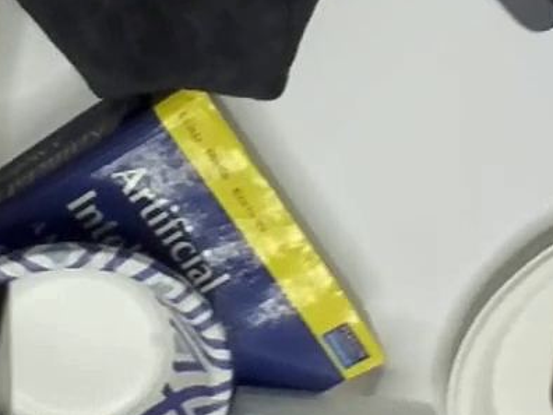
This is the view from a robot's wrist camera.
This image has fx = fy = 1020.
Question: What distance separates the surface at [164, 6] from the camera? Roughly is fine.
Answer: It's about 43 centimeters away.

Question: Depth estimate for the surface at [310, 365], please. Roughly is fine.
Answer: 53 centimeters or so.

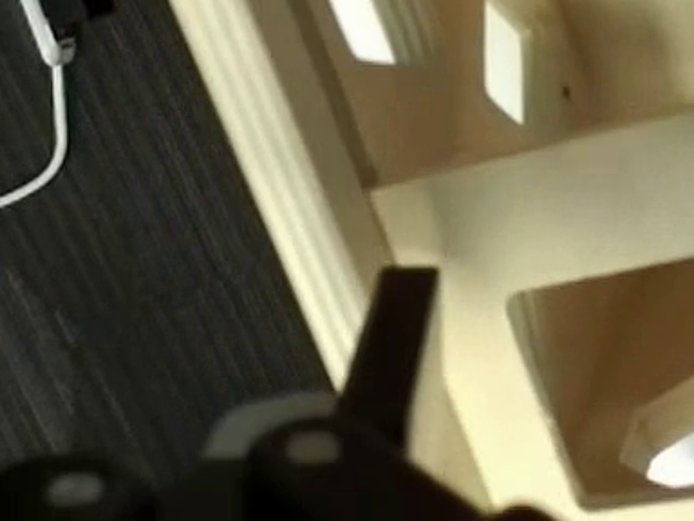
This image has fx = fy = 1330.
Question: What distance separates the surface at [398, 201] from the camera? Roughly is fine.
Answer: It's about 18 centimeters away.

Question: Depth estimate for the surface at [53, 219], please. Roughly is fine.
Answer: 132 centimeters or so.

